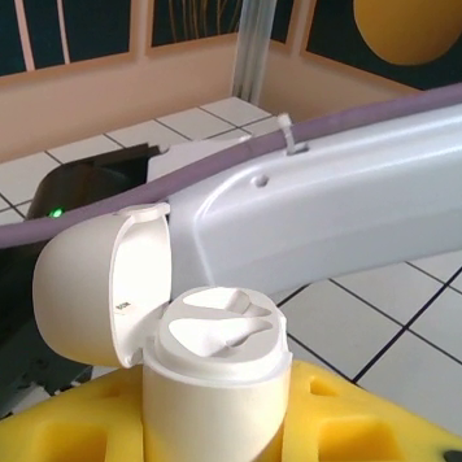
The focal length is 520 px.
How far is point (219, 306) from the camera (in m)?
0.09
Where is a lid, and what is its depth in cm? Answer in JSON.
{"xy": [103, 273], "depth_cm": 6.7}
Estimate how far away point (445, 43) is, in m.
0.73
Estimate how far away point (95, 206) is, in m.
0.18
